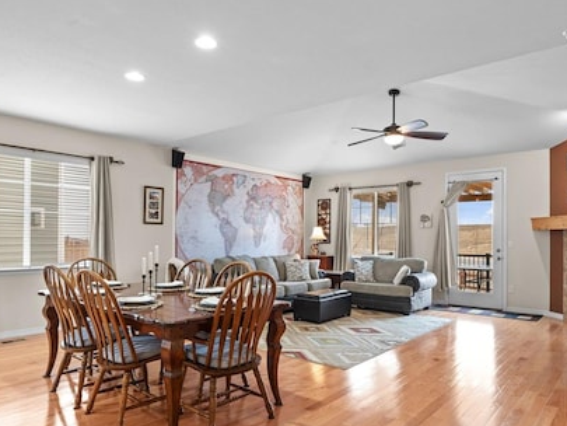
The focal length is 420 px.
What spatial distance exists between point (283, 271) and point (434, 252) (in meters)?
2.84

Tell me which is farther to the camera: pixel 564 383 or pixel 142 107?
pixel 142 107

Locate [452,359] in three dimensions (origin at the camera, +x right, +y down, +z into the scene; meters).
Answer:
(1.71, 1.49, 4.24)

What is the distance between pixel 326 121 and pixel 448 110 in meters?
1.83

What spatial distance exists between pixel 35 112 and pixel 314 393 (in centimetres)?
427

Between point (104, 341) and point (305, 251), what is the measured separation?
715 centimetres

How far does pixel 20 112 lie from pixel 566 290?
25.1 feet

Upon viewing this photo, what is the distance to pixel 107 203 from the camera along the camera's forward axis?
5650mm

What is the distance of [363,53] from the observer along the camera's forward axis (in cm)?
334

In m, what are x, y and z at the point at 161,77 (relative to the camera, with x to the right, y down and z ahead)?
(-1.09, -1.20, 3.82)

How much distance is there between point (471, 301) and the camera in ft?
24.9

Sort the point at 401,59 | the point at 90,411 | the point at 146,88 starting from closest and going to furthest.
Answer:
the point at 90,411
the point at 401,59
the point at 146,88

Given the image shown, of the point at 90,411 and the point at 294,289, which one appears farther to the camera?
the point at 294,289

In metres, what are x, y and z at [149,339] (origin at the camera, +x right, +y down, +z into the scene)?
(-0.98, 0.93, 3.01)

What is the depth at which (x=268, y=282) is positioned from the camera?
8.74 feet

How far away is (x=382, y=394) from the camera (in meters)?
3.26

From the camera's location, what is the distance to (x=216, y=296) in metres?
3.27

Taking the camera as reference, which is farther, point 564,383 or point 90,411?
point 564,383

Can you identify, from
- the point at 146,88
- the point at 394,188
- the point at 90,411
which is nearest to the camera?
the point at 90,411

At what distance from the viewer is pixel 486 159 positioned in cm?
755

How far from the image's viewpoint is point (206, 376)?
2634mm

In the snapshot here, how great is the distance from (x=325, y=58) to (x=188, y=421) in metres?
2.87

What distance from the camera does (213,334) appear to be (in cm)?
245
